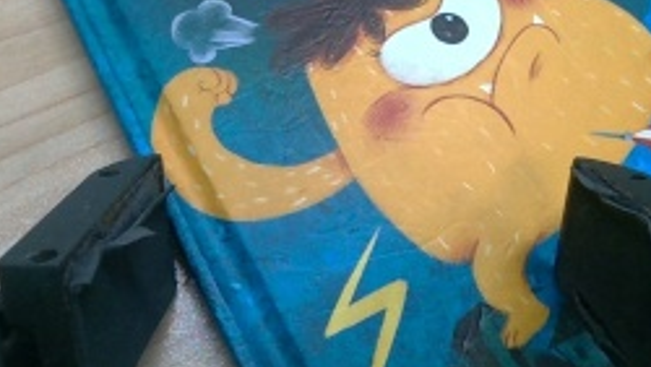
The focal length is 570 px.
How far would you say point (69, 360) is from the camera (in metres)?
0.065

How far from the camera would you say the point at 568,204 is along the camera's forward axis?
92 millimetres

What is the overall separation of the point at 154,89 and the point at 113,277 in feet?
0.146

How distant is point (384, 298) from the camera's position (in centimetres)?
9.3

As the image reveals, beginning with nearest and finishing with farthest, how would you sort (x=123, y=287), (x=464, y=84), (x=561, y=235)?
(x=123, y=287) → (x=561, y=235) → (x=464, y=84)

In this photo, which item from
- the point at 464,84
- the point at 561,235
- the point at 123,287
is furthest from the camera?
the point at 464,84

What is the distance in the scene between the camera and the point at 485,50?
0.399 ft

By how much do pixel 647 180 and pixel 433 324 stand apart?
0.040 metres

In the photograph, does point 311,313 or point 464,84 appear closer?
point 311,313

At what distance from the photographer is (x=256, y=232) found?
94 millimetres

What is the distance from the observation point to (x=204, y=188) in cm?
9.7

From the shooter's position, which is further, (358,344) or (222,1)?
(222,1)

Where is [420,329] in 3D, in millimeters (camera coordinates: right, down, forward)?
(16, 24, 92)

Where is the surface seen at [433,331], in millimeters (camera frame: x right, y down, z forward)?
(18, 24, 92)

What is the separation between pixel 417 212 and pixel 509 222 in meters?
0.017

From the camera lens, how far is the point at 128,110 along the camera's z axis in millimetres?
104

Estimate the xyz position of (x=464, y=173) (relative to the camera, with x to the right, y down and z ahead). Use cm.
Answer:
(2.6, -0.2, 10.5)

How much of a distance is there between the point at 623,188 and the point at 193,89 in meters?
0.074

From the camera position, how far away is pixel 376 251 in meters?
0.096

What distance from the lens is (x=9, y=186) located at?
104 mm

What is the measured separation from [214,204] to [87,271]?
0.104 feet

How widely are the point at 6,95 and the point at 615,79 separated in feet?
0.417

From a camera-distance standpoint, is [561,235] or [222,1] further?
[222,1]
